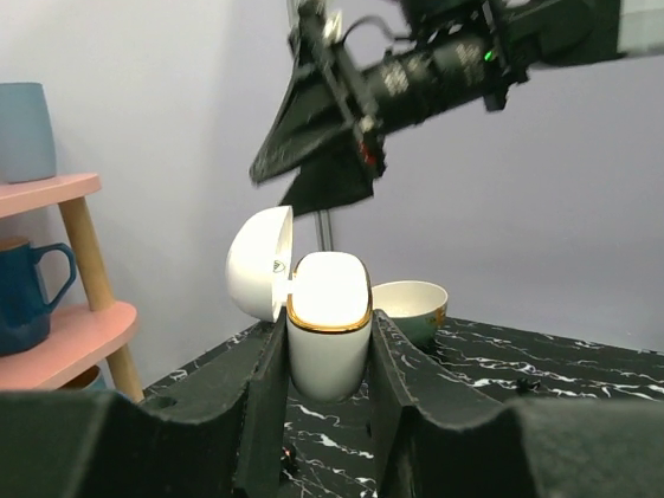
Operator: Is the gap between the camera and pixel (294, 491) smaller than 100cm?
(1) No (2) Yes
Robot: 2
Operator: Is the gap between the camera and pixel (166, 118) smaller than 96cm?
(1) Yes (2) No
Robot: 1
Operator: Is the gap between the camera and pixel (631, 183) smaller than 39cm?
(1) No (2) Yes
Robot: 1
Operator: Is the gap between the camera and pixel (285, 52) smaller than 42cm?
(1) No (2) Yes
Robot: 1
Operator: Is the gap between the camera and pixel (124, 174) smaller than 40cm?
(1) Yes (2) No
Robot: 2
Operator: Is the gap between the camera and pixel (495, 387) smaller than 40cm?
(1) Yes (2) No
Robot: 2
